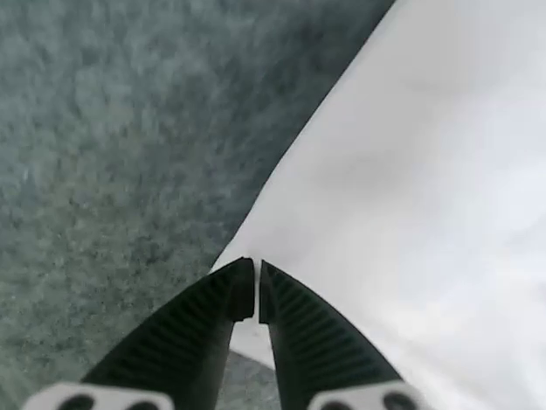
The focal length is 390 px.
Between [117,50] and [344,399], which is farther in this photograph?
[117,50]

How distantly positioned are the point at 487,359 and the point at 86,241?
182 mm

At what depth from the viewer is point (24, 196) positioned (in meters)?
0.151

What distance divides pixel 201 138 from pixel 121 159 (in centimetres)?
3.1

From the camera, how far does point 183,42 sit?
0.141 meters

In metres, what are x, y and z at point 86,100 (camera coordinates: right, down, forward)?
(-0.067, -0.037, 0.144)

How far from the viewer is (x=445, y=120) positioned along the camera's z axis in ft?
0.499

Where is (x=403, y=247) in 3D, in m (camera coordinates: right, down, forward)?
(0.054, 0.018, 0.163)

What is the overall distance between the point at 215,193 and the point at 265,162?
2.3cm

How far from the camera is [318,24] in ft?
0.467

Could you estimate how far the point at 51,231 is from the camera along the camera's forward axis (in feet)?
0.509

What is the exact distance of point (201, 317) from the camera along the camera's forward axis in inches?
4.04

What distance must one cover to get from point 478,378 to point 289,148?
0.456ft

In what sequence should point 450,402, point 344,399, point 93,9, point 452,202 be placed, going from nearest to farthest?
point 344,399 < point 93,9 < point 452,202 < point 450,402

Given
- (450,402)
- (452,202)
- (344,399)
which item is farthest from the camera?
(450,402)

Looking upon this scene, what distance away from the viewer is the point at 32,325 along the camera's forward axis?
0.541ft

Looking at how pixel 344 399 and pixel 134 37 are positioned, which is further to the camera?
pixel 134 37

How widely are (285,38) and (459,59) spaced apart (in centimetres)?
6.6

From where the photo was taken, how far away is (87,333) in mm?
167

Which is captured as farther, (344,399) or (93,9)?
(93,9)

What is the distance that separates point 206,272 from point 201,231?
0.018 m

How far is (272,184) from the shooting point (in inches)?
6.11

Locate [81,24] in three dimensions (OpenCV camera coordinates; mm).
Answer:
(-66, -62, 138)
